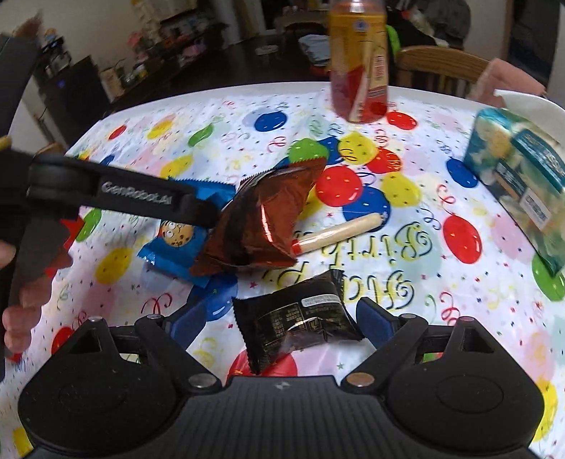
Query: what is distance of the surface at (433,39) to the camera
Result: Close to 1139 millimeters.
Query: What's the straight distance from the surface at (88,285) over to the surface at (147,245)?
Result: Roughly 89 millimeters in a straight line.
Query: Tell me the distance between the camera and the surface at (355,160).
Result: The surface at (355,160) sits about 258 millimeters away.
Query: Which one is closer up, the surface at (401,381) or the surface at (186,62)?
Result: It's the surface at (401,381).
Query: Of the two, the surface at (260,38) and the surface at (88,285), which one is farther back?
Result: The surface at (260,38) is the farther one.
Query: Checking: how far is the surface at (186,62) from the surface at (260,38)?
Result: Just about 1537 millimeters.
